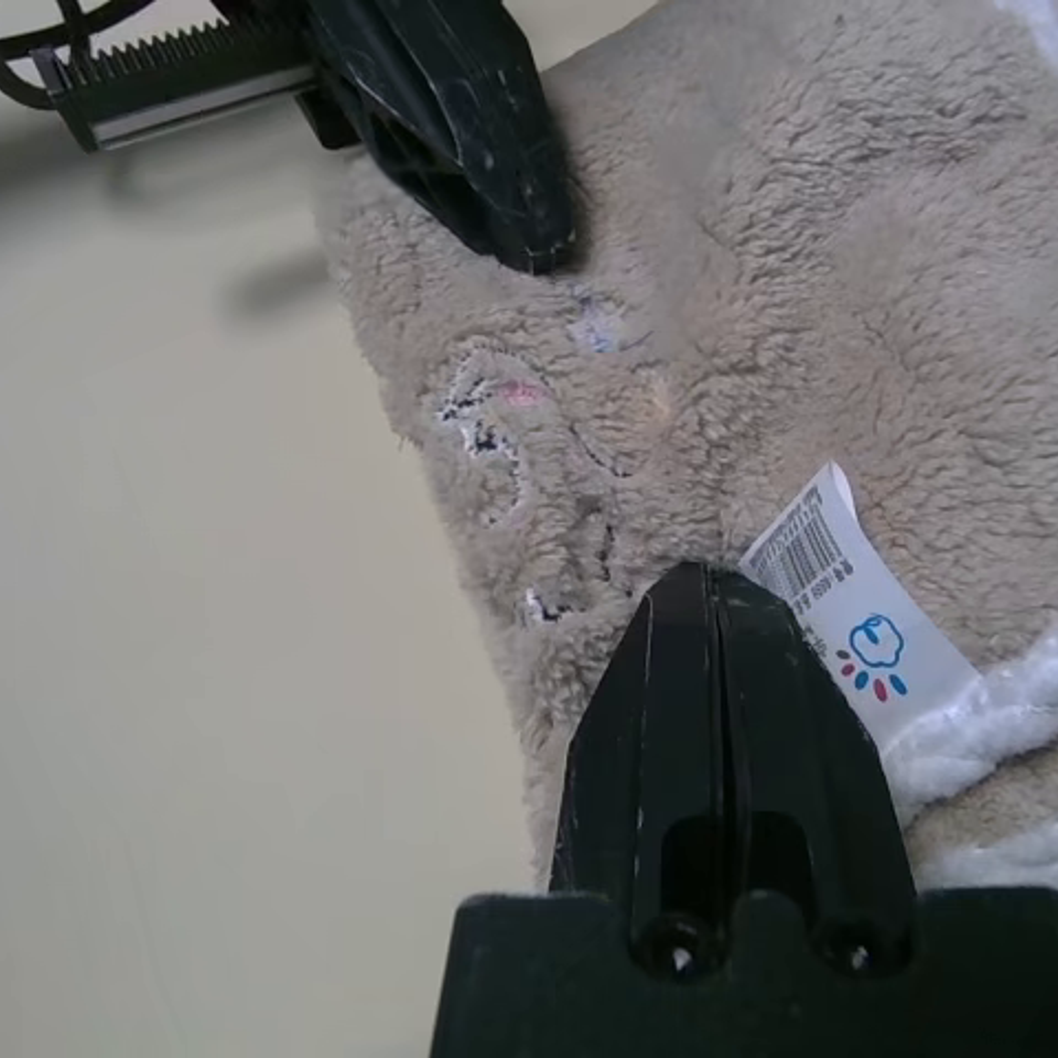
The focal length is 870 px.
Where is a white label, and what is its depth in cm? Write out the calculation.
Location: (893, 662)
Opposite edges: (785, 512), (930, 709)
Size in the image = sqrt((930 - 785)^2 + (709 - 512)^2) = 245 px
Actual size ≈ 3.2 cm
Depth = focal length * actual size / size in the image = 870 * 3.2 / 245 = 11.4 cm
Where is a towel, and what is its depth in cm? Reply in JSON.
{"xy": [902, 241], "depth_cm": 13.0}
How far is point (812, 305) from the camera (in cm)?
13.2
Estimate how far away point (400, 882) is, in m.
0.114
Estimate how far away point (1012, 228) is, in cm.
12.7
